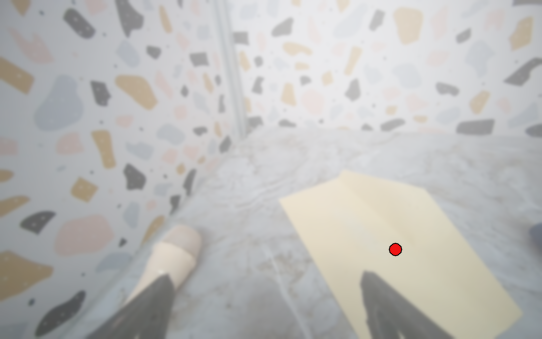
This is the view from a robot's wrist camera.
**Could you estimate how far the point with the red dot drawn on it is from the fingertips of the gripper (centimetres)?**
Approx. 19.5 cm.

